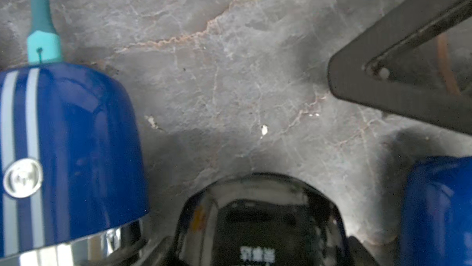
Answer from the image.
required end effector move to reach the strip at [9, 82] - 8 cm to the left; 5 cm up; 1 cm forward
